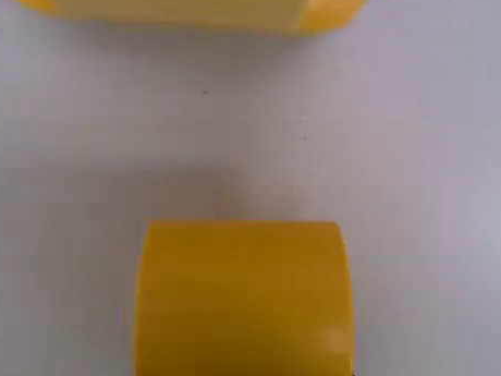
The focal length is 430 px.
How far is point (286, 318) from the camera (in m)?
0.07
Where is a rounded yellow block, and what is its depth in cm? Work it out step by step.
Position in the image: (243, 308)
Edges: (134, 350), (353, 350)
Span in pixels = 353 - 134 = 219 px
Actual span ≈ 3.4 cm
Distance = focal length × actual span / span in pixels = 430 × 3.4 / 219 = 6.7 cm
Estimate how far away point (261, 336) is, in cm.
6.4
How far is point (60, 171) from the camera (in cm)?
8.7
